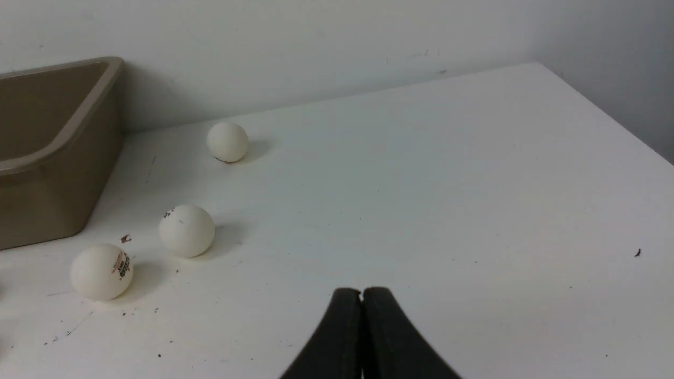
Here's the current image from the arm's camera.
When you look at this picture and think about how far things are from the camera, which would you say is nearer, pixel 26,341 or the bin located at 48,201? Pixel 26,341
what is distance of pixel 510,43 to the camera 57.3 centimeters
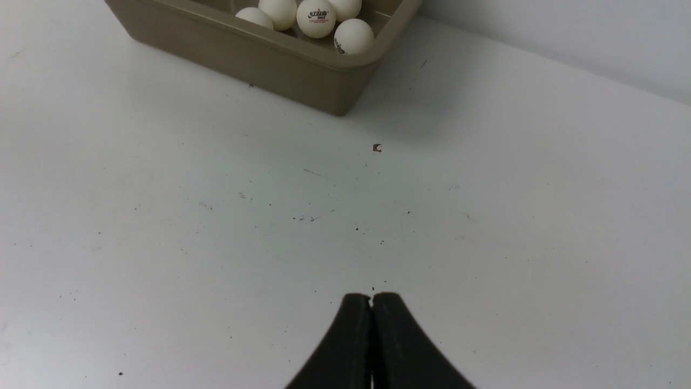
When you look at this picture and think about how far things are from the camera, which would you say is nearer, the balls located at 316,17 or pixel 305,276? Pixel 305,276
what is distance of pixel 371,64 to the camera 36.9 centimeters
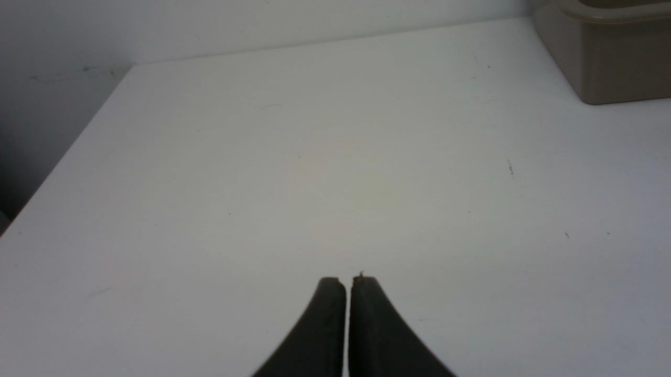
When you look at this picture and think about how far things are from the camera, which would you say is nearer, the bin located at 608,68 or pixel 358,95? The bin located at 608,68
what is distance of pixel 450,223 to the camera 31.4 centimeters
